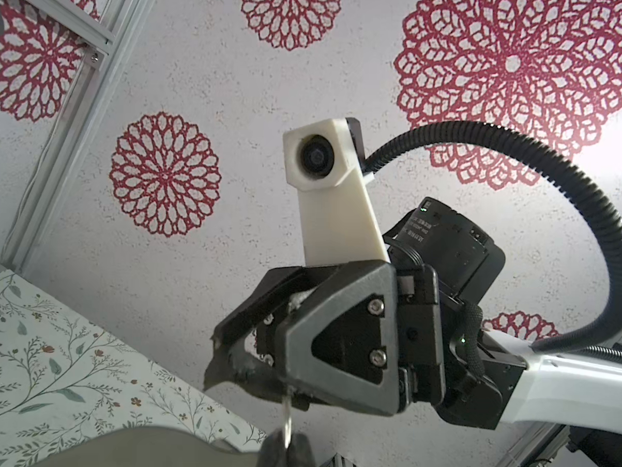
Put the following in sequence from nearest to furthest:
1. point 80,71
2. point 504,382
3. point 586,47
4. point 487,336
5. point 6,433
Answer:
point 504,382
point 487,336
point 6,433
point 80,71
point 586,47

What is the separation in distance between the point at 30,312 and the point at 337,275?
601 mm

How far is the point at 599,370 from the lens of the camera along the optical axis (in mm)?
303

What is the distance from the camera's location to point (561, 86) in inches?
24.79

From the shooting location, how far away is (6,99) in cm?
47.8

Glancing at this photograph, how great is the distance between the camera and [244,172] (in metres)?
0.639

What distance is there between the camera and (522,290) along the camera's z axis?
0.680m

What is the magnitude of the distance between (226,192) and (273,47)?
0.247 m

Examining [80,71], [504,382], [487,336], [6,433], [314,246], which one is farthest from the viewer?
[80,71]

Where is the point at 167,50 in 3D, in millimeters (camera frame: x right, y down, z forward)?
(-254, -296, 609)

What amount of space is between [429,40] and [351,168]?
537mm

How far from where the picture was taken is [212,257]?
65.9cm

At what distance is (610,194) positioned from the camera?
65.8cm

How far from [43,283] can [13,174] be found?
214 millimetres

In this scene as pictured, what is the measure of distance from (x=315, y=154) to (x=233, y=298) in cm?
52.8

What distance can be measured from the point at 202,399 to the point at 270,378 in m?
0.540

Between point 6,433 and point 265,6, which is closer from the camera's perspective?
point 6,433

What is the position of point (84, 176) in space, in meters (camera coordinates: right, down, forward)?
(-0.428, -0.099, 0.631)

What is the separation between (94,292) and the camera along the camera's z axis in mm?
660

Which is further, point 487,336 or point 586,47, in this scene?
point 586,47

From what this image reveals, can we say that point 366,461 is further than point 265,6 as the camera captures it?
Yes

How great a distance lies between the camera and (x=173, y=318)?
0.671m

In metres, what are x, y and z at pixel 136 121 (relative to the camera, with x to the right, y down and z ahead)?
(-0.320, -0.189, 0.622)
